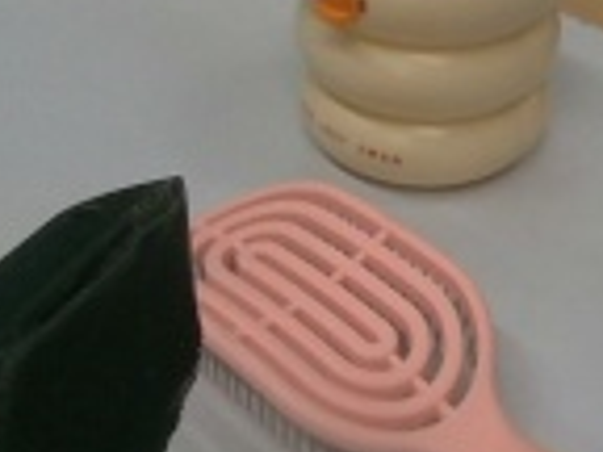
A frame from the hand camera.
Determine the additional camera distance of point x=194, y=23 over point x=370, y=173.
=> 102 millimetres
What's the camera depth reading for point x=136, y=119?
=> 400 millimetres
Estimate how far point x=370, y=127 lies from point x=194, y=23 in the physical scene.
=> 152 millimetres
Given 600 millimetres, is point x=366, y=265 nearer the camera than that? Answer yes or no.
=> yes
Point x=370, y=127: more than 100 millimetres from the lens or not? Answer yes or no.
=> yes
